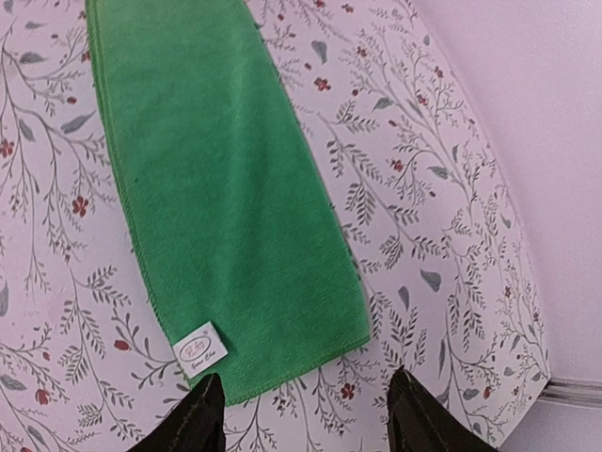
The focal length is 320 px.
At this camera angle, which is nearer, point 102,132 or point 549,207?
point 102,132

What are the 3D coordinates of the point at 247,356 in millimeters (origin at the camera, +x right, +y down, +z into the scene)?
(-38, 91, 207)

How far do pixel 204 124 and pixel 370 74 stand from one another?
7.49 inches

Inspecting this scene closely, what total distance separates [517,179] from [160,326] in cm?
45.9

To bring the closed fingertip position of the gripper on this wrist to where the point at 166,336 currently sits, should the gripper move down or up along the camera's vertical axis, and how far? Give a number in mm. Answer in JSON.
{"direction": "down", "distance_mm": 24}

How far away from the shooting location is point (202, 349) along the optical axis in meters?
0.198

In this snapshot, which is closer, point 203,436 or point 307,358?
point 203,436

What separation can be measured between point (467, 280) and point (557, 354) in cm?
28.1

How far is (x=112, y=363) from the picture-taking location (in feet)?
0.590

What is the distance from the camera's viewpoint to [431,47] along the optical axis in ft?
1.240

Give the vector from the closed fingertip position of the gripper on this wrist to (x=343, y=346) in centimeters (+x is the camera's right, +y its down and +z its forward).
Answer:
(3.0, 4.0, 13.6)

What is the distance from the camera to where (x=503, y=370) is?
12.49 inches

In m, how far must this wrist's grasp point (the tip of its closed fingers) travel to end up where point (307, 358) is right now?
0.134

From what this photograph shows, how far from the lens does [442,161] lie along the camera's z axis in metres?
0.332

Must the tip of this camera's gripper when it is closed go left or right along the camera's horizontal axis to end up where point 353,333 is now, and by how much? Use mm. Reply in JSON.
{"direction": "right", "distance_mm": 38}

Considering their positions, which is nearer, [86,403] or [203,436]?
[203,436]

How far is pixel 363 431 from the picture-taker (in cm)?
23.7

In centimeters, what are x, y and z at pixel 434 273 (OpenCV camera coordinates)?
(13.0, 4.9, 29.6)

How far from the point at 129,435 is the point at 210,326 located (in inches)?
4.22

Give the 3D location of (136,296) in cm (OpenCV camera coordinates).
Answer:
(-11.4, 5.0, 19.7)

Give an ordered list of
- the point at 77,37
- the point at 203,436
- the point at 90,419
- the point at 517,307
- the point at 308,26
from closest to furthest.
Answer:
the point at 203,436, the point at 90,419, the point at 77,37, the point at 308,26, the point at 517,307

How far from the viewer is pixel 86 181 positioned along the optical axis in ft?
0.642

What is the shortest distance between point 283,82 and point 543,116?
0.328 metres

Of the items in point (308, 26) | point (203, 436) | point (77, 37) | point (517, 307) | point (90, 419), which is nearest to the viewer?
point (203, 436)

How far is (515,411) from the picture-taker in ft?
1.044

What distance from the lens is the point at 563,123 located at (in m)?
0.293

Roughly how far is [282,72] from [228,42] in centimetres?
5.8
